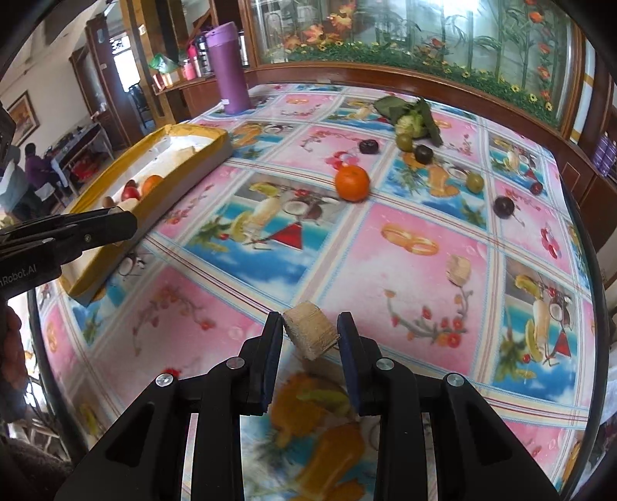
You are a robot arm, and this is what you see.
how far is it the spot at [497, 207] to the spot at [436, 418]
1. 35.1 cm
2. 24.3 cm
2
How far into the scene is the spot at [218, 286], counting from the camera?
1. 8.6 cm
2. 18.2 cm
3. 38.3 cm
2
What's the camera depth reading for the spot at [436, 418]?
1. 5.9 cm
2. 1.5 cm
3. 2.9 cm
1
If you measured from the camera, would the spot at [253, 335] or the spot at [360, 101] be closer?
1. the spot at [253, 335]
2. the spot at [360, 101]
1
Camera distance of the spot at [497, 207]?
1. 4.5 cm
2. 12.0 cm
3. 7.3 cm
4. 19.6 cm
4
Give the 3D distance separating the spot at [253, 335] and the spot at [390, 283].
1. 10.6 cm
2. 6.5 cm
1
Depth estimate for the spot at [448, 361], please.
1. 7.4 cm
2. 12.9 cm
2
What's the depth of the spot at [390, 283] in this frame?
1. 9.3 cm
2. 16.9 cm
2
